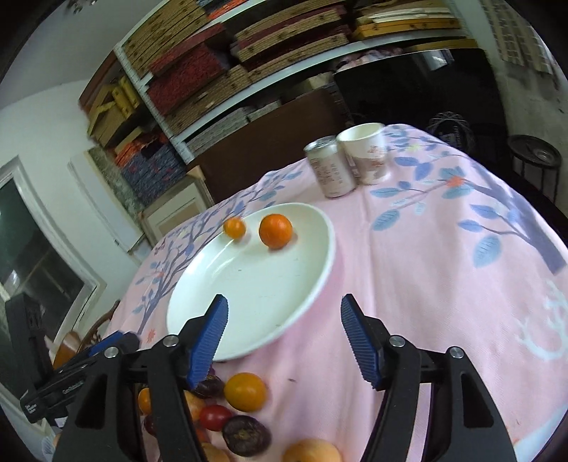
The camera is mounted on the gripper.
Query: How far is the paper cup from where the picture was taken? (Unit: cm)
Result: 28.4
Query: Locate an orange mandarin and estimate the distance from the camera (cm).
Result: column 275, row 230, 30.1cm
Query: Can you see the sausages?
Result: No.
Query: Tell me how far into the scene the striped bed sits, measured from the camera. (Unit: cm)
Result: No striped bed in view.
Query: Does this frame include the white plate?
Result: Yes.
